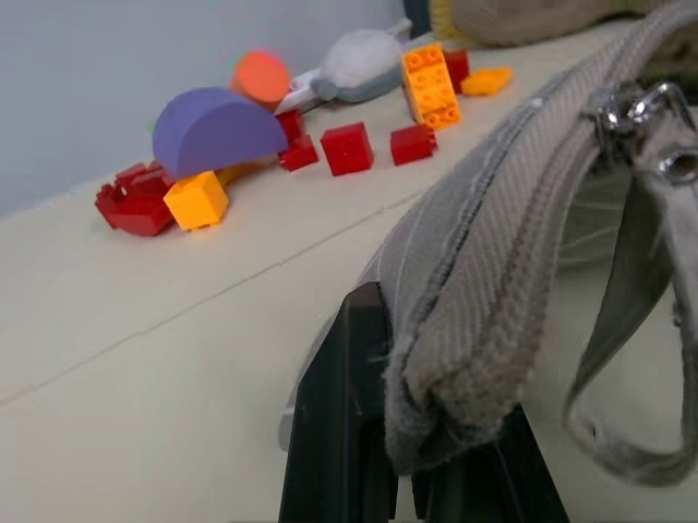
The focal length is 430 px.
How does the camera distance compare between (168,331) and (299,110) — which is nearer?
(168,331)

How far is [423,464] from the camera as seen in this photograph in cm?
6.2

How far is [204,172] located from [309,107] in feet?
0.63

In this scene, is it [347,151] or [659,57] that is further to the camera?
[347,151]

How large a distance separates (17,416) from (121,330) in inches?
2.42

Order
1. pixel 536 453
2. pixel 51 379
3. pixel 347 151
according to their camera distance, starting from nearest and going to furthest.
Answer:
1. pixel 536 453
2. pixel 51 379
3. pixel 347 151

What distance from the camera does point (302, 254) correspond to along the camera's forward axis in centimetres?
25.7

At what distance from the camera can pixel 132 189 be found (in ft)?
1.22

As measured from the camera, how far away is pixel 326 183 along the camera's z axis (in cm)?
32.7

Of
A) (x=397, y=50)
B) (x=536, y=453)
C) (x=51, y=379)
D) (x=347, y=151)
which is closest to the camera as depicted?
(x=536, y=453)

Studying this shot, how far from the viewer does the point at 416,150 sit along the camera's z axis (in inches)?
12.14

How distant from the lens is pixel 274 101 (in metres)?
0.38

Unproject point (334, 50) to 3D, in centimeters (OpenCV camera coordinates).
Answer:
(-1.5, -22.0, 44.2)

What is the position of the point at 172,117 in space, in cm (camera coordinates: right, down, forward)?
(-13.2, -11.0, 32.2)

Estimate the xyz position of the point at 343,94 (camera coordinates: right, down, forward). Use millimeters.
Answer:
(-6, -174, 441)

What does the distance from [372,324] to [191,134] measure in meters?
0.29

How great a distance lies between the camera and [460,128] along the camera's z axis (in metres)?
0.33

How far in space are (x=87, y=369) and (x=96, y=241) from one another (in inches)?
7.14

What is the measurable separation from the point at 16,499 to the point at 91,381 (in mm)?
59

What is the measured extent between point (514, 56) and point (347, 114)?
179 mm

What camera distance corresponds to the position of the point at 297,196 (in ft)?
1.06

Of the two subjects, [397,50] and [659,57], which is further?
[397,50]

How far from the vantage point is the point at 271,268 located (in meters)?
0.26
